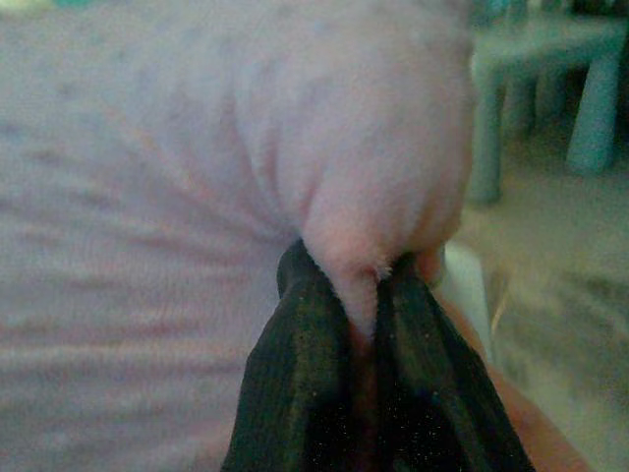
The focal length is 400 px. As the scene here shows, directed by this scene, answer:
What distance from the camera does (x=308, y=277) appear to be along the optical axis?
7.2 centimetres

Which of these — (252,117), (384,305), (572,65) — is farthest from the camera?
(572,65)

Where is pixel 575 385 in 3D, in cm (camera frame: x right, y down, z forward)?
(35.1, 20.7, 53.7)

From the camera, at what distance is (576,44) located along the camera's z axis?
78.9cm

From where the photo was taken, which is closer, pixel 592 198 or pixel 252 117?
pixel 252 117

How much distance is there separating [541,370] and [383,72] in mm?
614

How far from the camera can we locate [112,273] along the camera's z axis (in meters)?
0.10

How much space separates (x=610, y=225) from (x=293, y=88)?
89.6cm

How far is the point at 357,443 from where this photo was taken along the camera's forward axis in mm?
70

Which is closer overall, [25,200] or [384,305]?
[384,305]

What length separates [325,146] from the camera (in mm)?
79

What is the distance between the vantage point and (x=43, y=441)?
3.56 inches

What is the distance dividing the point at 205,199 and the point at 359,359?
0.06 metres

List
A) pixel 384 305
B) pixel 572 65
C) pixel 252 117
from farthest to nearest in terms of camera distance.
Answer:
pixel 572 65 > pixel 252 117 > pixel 384 305

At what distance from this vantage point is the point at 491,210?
865mm

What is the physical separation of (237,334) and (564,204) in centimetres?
92.9

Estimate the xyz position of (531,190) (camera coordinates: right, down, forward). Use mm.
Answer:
(491, -92, 902)

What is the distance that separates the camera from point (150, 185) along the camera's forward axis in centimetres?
11.1

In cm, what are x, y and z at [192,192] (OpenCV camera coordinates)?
(-3.2, -1.0, 10.8)

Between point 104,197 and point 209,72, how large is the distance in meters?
0.04

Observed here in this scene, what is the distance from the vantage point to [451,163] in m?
0.08

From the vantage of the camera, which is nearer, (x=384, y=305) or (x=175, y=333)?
(x=384, y=305)

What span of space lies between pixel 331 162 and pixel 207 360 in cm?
5.4
